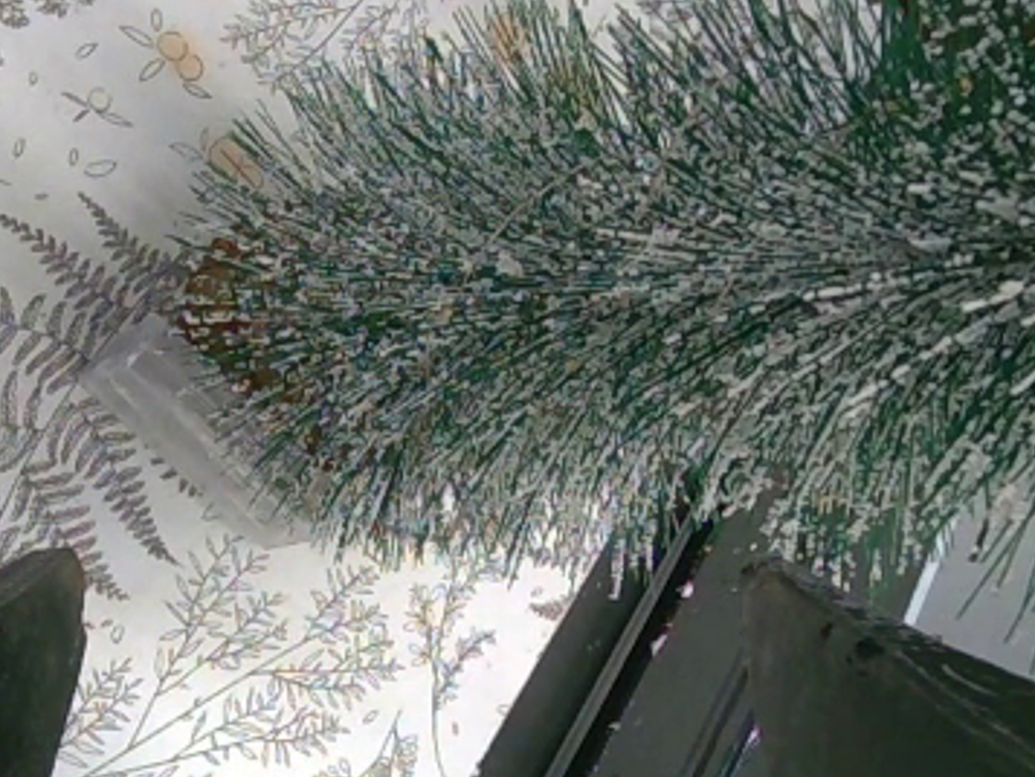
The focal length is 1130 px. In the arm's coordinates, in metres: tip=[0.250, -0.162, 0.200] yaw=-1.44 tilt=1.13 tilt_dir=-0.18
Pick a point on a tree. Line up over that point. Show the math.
Tree: at (888, 268)
Where the gripper would land: (25, 607)
Offset right in the picture ≈ 0.061 m
Offset up in the picture ≈ 0.046 m
Picture right, in the arm's axes = (cos(yaw), sin(yaw)) = (cos(-1.44), sin(-1.44)) = (0.130, -0.991)
Picture up, in the arm's axes = (-sin(yaw), cos(yaw)) = (0.991, 0.130)
Move = offset right · picture right + offset up · picture up = 0.061 · (0.130, -0.991) + 0.046 · (0.991, 0.130) = (0.054, -0.054) m
Target = tip + move = (0.250, -0.162) + (0.054, -0.054) = (0.304, -0.216) m
Distance to move = √(0.054² + (-0.054)²) = 0.076 m
Lined up already (within 0.02 m)? 0.076 ≥ 0.02, so no
